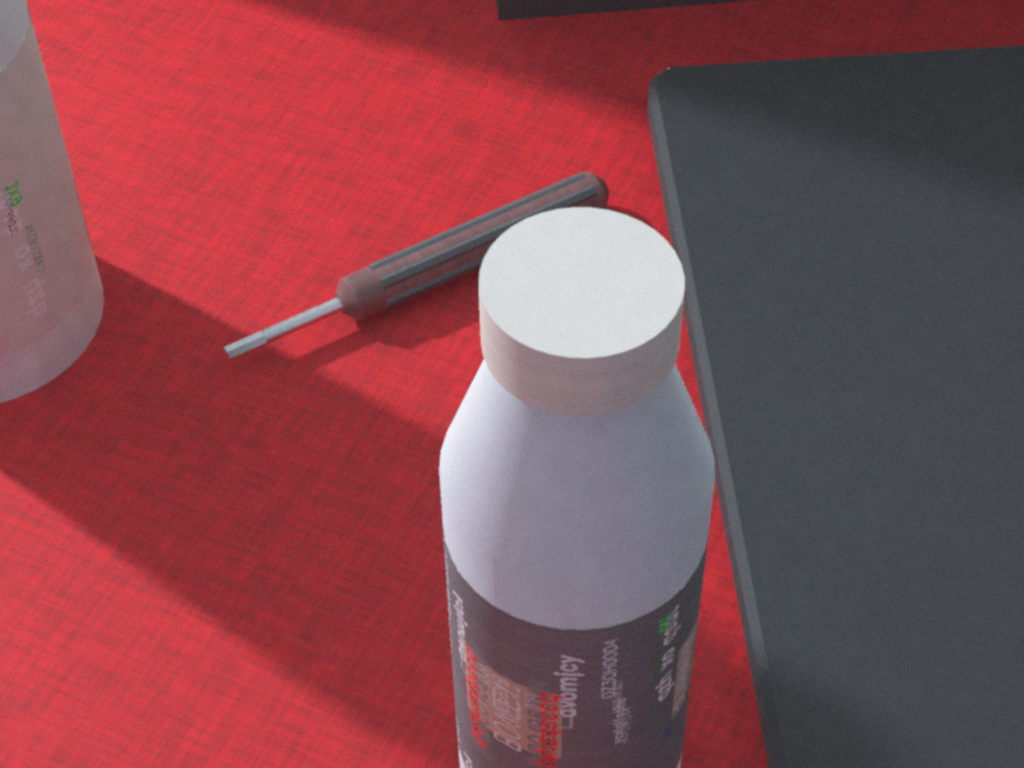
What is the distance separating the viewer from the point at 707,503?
0.977ft

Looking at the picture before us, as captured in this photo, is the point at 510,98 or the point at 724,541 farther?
the point at 510,98

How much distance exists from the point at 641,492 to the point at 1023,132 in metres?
0.24

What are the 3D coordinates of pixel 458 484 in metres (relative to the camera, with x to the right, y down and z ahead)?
(-0.009, 0.016, 0.294)

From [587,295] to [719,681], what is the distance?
151mm

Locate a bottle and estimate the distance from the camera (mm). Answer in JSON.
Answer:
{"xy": [576, 503], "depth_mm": 282}

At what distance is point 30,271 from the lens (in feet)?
1.39

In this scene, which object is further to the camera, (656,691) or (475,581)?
(656,691)

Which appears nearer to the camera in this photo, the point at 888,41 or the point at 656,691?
the point at 656,691

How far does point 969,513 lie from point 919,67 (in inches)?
5.86

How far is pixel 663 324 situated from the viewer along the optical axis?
264 millimetres

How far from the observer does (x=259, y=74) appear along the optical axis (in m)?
0.52

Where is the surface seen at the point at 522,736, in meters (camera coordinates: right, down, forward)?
(0.002, 0.063, 0.331)

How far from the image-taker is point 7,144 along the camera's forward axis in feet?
1.30

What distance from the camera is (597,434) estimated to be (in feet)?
0.90

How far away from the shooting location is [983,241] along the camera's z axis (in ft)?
1.50

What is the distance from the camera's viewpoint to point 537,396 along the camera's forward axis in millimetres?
269

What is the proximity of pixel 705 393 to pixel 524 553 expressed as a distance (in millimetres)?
151
